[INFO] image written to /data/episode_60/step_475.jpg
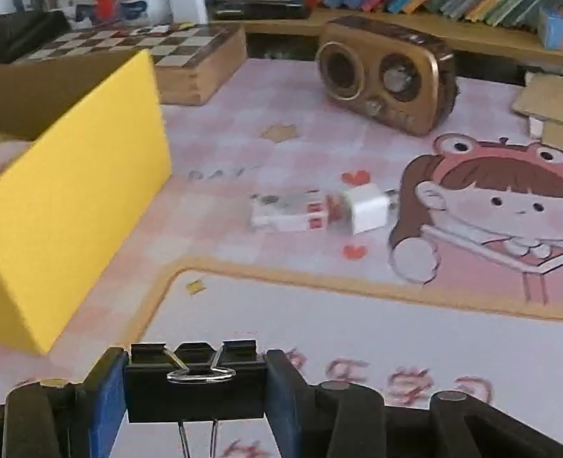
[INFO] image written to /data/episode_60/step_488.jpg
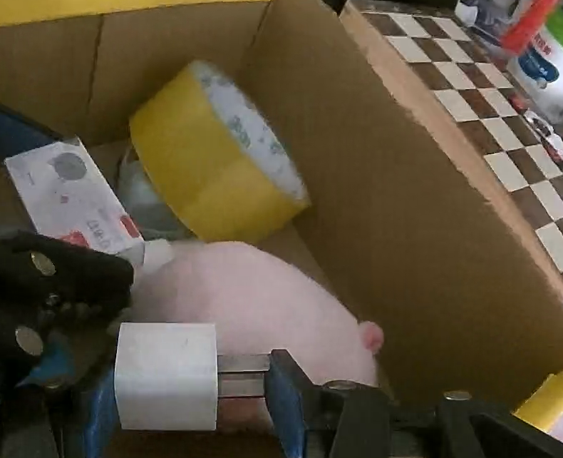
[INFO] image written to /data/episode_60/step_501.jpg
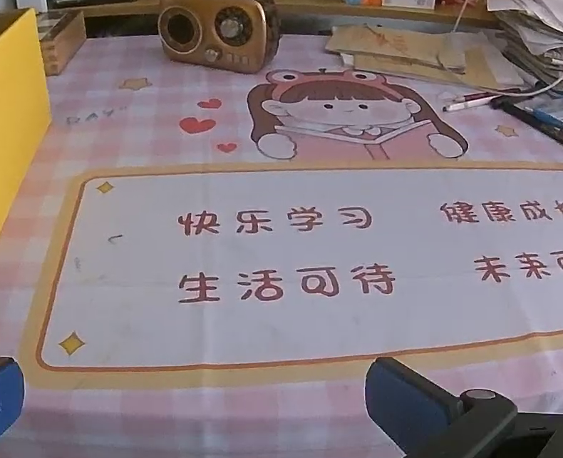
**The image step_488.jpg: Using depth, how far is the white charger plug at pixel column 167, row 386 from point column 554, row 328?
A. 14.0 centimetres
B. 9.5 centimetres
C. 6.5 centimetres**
A. 14.0 centimetres

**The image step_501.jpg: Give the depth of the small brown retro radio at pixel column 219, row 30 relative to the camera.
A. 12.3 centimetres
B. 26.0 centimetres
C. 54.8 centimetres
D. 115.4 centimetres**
C. 54.8 centimetres

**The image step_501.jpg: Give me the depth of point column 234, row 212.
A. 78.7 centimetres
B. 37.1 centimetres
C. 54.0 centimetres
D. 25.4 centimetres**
B. 37.1 centimetres

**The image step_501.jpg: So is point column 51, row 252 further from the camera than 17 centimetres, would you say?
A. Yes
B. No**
A. Yes

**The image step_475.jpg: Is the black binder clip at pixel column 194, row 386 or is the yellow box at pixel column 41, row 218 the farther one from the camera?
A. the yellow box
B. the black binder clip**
A. the yellow box

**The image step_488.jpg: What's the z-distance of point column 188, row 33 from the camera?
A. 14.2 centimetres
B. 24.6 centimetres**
B. 24.6 centimetres

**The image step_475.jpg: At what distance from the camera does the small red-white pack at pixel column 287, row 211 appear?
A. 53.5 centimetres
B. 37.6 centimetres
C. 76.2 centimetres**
B. 37.6 centimetres

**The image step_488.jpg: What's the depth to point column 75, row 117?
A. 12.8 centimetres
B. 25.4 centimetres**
B. 25.4 centimetres

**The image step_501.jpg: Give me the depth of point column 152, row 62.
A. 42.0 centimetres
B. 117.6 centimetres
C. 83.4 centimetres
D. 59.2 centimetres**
D. 59.2 centimetres

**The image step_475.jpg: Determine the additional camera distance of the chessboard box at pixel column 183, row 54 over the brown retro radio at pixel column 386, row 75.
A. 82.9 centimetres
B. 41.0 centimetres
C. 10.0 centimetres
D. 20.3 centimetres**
C. 10.0 centimetres

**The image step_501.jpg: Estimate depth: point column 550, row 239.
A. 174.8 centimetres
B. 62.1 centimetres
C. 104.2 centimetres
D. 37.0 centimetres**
D. 37.0 centimetres

